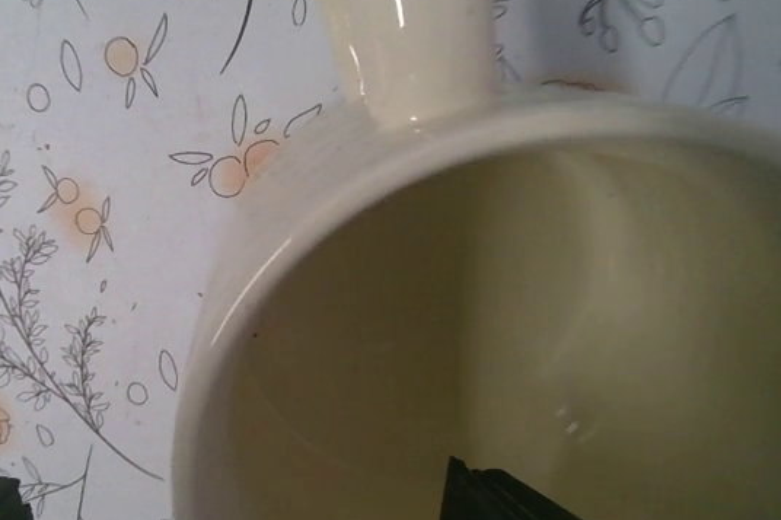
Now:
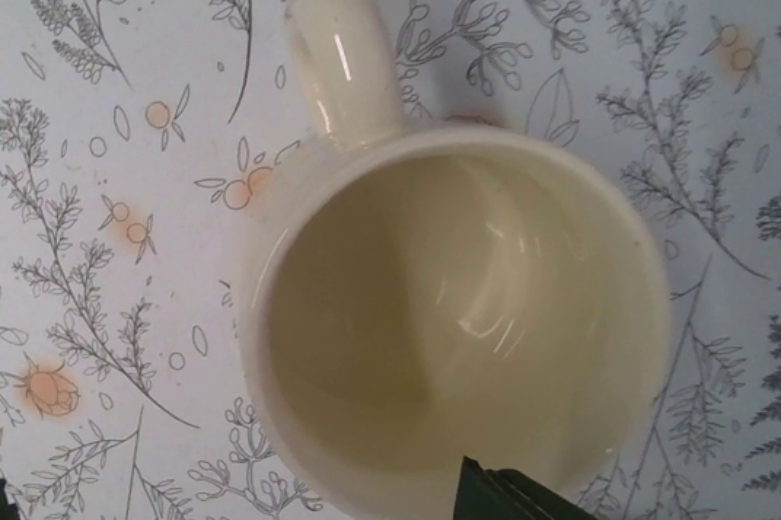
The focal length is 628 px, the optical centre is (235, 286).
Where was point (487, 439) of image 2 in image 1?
out of view
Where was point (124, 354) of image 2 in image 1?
[69, 379]
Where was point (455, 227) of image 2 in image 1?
[537, 244]
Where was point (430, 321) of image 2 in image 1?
[487, 371]
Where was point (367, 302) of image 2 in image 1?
[401, 338]
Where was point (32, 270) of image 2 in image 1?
out of view
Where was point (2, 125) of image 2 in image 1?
out of view
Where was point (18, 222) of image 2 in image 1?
out of view
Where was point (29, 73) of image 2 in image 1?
out of view
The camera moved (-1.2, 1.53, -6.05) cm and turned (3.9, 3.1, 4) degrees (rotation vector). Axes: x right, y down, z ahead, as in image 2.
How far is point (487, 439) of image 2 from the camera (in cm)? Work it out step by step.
Same point in image 1: out of view, so can't triangulate
Depth ~ 17.5 cm
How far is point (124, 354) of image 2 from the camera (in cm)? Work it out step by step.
Same point in image 1: (69, 379)
Lens distortion: small
Corrected for the turn = (69, 379) rotated by (-3.9, -3.1, -4) degrees = (38, 438)
Shift in x = 38 - 124 = -86 px
Pixels from centre = 38 - 235 = -197 px
Depth = (focal length * move right - pixels from centre * move ahead) / shift = (628 * (-1.2) - (-197) * (-6.05)) / (-86) = (-753.6 - 1191.85) / (-86) = -1945.45 / (-86) = 22.6 cm
